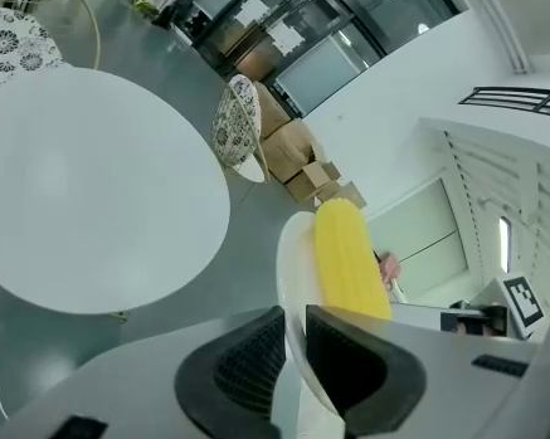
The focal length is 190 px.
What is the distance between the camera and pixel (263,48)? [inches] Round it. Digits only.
107
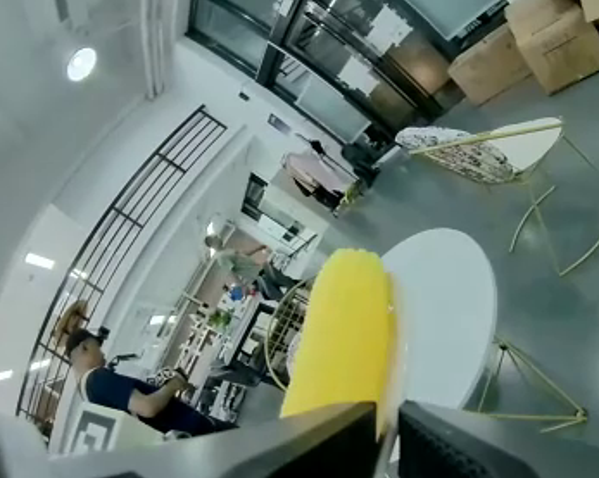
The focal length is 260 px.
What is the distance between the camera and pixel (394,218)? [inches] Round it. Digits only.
106
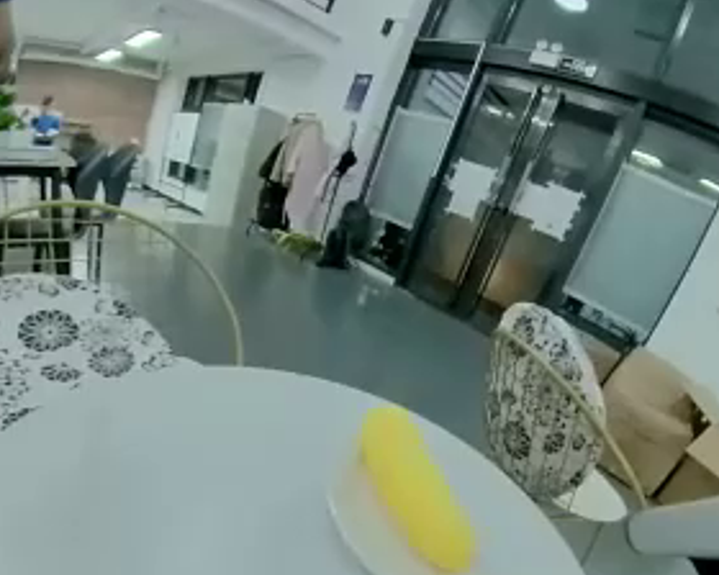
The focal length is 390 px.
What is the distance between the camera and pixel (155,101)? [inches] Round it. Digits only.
216
